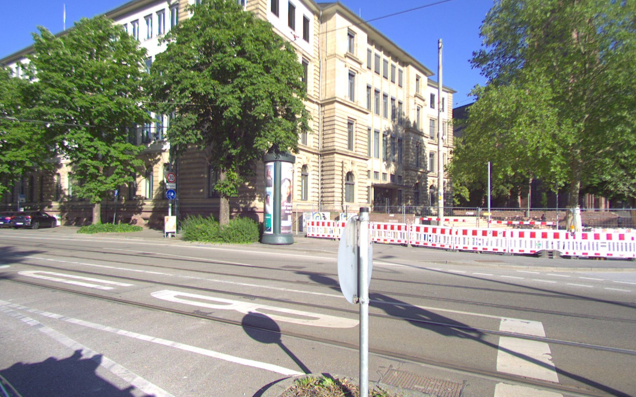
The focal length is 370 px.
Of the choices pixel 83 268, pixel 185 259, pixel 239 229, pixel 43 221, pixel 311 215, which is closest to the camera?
pixel 83 268

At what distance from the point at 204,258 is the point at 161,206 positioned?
19997 mm

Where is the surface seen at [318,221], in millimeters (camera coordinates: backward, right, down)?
(-26193, -4, 1537)

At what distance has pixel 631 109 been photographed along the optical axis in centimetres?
2309

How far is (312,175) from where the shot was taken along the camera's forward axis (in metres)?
33.0

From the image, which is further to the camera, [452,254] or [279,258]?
[452,254]

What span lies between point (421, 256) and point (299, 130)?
9.39 meters

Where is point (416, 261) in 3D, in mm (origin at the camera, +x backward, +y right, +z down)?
(-13115, 3421, 2124)

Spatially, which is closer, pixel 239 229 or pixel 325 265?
pixel 325 265

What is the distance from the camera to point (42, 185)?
4013 centimetres

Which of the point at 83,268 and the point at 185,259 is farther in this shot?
the point at 185,259

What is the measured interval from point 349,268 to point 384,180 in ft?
106

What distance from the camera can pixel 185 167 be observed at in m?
28.6

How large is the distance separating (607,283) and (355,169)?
2662 centimetres

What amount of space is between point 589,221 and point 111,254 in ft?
205

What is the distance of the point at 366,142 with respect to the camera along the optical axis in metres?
37.0

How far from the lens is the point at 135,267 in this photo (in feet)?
32.3

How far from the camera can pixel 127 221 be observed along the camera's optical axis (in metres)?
32.4

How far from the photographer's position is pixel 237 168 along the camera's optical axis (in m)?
19.0

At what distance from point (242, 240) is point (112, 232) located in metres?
12.9

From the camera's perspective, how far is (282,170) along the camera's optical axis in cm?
1822

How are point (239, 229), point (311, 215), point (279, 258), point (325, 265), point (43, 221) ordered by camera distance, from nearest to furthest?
point (325, 265)
point (279, 258)
point (239, 229)
point (311, 215)
point (43, 221)

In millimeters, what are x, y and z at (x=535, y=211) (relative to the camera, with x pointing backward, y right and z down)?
(-67494, 38126, 2236)
